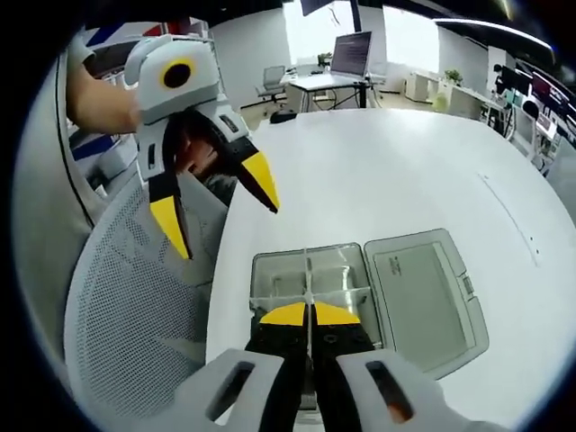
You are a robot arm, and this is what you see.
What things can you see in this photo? grippers, compartment box, lid, table, monitor, desks, office chair, plants
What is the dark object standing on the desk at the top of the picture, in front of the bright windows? a computer monitor
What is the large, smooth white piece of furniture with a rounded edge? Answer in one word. table
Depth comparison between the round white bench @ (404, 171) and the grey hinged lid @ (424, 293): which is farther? The round white bench
